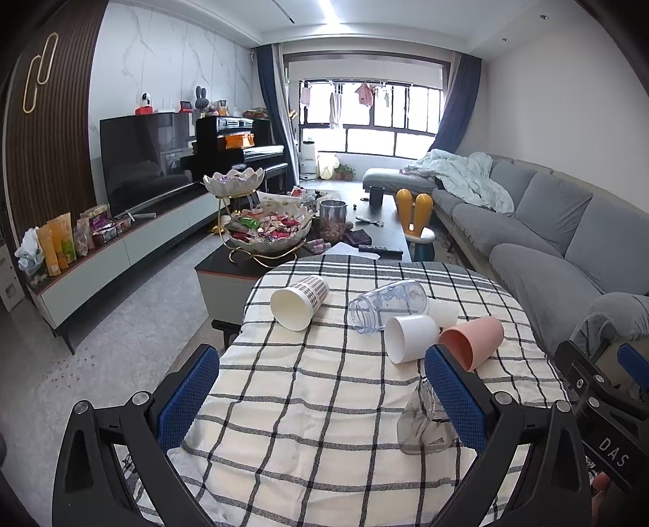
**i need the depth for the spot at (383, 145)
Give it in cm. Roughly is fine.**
407 centimetres.

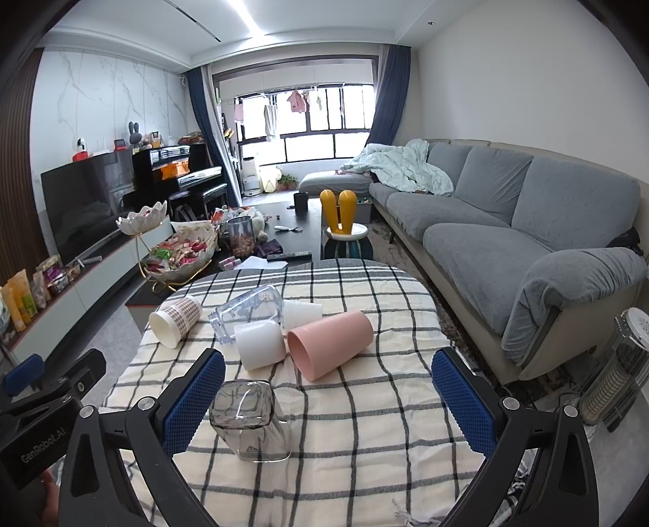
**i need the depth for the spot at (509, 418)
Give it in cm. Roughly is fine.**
5 centimetres.

